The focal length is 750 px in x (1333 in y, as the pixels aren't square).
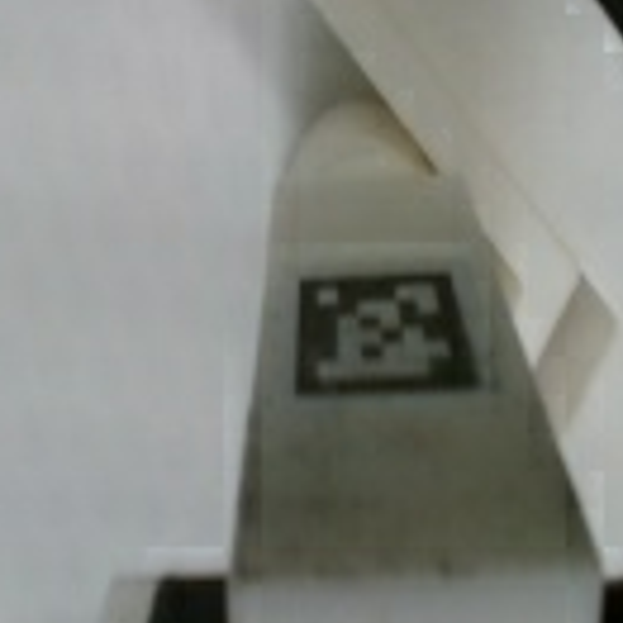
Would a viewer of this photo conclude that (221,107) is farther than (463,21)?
Yes

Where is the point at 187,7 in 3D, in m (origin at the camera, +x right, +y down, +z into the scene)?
(-0.023, -0.032, 0.141)

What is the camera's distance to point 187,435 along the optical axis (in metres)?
0.16

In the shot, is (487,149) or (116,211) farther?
(116,211)

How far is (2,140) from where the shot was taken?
0.15 metres

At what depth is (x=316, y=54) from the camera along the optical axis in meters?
0.14

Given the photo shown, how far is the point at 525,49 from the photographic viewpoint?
0.376 ft

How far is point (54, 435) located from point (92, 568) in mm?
19

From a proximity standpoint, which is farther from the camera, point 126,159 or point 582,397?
point 126,159

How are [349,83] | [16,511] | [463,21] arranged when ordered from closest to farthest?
[463,21]
[349,83]
[16,511]

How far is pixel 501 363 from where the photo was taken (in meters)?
0.08

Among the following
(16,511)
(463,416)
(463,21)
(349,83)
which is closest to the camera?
(463,416)

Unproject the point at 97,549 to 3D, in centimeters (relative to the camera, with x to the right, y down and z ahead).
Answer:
(-4.5, 2.8, 16.4)

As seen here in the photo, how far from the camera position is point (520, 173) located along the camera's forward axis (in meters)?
0.12

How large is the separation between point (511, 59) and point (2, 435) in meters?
0.11

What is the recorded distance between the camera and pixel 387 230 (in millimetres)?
96

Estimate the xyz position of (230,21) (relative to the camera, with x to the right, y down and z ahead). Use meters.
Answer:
(-0.015, -0.031, 0.141)

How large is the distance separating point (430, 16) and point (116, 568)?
0.318 ft

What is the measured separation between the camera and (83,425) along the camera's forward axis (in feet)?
0.52

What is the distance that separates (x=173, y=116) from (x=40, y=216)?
29mm

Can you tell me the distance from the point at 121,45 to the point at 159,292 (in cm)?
2.9

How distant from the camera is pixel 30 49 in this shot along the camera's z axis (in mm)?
144

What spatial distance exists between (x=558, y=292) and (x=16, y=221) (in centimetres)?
10.3
